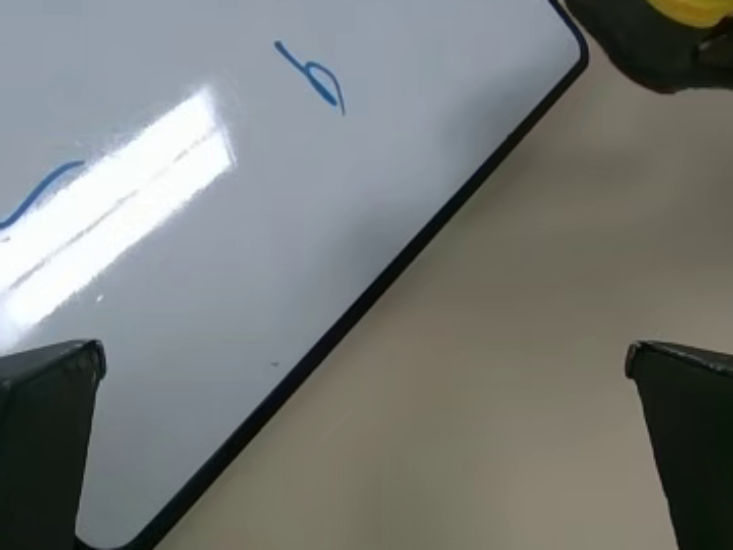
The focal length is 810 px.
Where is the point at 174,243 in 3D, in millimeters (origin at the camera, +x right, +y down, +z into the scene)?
(-50, -8, 207)

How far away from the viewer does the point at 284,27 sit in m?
0.252

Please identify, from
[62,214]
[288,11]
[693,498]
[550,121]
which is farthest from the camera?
[550,121]

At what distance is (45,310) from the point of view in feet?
0.601

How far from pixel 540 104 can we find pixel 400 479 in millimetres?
167

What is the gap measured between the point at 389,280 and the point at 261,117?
0.061 meters

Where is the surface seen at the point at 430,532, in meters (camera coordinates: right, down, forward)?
(0.016, 0.065, 0.202)

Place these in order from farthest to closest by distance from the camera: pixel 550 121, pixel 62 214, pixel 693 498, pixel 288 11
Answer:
pixel 550 121
pixel 288 11
pixel 62 214
pixel 693 498

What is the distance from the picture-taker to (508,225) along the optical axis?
0.278 meters

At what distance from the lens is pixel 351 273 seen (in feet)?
0.770

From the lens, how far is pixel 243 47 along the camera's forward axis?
0.240 m

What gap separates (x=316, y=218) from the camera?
9.23 inches

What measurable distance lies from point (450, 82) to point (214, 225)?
11.4 cm

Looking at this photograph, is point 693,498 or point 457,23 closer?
point 693,498

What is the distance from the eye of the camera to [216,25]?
23.8 centimetres

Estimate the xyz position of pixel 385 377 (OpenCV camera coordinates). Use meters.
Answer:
(0.005, 0.029, 0.228)

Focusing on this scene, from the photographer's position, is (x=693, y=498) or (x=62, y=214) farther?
(x=62, y=214)

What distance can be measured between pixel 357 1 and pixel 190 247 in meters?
0.116

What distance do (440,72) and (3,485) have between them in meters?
0.243

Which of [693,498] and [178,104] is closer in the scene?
[693,498]

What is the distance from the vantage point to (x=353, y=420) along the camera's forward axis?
0.217 metres

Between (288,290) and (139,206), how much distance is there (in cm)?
4.6

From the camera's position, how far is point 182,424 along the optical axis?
19.2 centimetres
